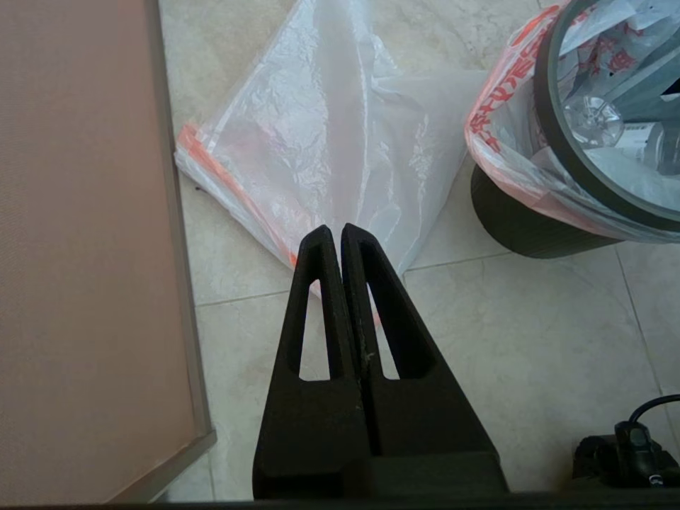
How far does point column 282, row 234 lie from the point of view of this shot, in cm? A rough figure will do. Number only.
64

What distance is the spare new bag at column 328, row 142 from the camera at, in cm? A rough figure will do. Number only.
66

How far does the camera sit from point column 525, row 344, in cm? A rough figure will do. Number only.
66

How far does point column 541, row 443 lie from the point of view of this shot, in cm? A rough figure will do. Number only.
63

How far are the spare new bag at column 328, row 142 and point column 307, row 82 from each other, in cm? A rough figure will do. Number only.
9

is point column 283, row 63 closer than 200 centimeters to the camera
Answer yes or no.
Yes

